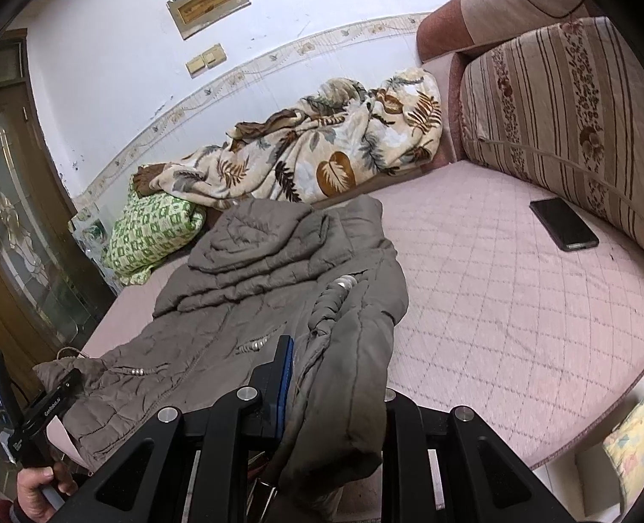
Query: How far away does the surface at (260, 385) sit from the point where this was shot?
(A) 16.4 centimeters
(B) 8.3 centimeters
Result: (B)
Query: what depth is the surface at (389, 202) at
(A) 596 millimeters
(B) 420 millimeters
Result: (A)
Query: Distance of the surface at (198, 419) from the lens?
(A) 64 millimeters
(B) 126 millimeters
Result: (A)
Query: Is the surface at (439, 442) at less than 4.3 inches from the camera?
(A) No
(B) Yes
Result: (B)
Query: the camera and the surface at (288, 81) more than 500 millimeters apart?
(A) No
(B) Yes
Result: (B)
